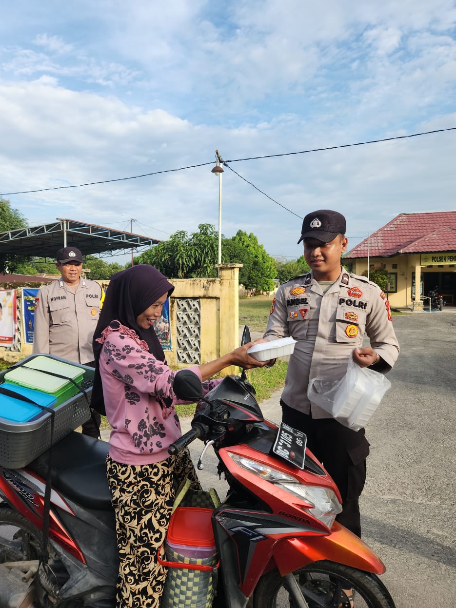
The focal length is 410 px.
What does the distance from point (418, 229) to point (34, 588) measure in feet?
78.9

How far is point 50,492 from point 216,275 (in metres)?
10.8

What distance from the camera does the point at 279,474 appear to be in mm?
1451

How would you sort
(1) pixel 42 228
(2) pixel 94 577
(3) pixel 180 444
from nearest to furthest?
(3) pixel 180 444 → (2) pixel 94 577 → (1) pixel 42 228

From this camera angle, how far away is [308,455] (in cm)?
158

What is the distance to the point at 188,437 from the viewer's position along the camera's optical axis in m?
1.36

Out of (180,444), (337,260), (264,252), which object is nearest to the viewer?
(180,444)

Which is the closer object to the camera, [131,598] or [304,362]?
[131,598]

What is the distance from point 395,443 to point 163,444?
3.14 m

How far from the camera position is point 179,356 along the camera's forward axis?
6913 mm

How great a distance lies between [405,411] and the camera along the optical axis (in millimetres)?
5005

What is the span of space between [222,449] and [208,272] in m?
10.7

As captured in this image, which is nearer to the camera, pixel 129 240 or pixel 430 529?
pixel 430 529

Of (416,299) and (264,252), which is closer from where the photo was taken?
(416,299)

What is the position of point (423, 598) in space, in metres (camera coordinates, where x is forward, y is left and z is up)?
(2.04, -0.97, -1.46)

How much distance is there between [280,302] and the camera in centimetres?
225

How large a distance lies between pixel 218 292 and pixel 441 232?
59.8 feet

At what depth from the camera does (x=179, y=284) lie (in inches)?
268

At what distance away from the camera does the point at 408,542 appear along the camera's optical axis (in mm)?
2498

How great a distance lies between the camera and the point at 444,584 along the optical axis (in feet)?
7.03

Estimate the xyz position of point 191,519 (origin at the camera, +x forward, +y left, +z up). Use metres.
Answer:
(1.71, 0.15, -0.90)

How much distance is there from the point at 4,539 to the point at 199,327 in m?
4.85

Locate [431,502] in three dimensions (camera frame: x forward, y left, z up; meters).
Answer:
(2.94, -1.45, -1.42)
